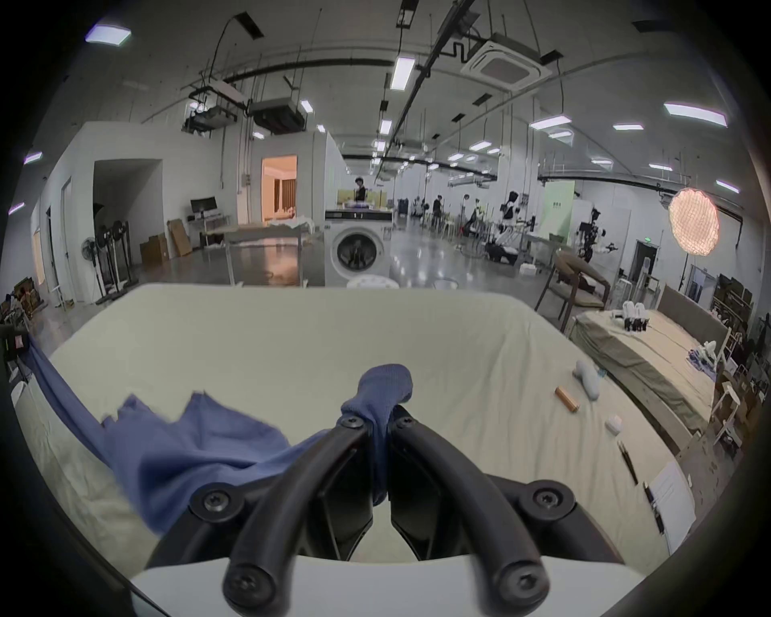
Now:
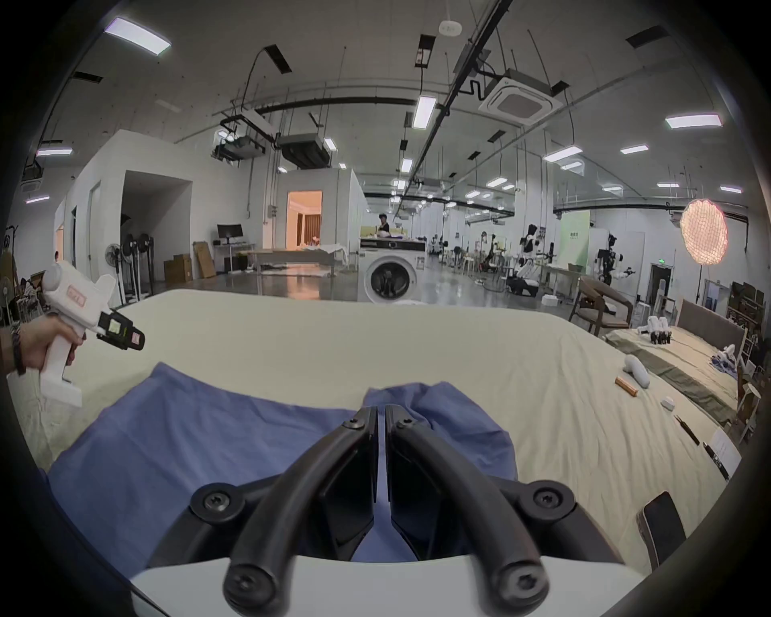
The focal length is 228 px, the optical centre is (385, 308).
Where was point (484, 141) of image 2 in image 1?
[468, 104]
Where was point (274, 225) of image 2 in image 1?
[249, 194]
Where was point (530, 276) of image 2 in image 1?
[510, 244]
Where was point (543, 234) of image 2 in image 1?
[525, 201]
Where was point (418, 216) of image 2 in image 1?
[400, 177]
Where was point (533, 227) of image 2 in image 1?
[514, 194]
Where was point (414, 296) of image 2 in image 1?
[381, 268]
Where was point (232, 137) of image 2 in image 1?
[202, 108]
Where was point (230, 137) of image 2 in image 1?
[200, 109]
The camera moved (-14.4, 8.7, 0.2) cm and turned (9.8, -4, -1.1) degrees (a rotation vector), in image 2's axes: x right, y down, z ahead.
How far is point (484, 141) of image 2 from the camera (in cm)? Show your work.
Match in image 1: (468, 104)
Lens distortion: too large to triangulate
Depth ≈ 662.1 cm
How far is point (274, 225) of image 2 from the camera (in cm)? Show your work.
Match in image 1: (249, 194)
Lens distortion: too large to triangulate
Depth ≈ 627.2 cm
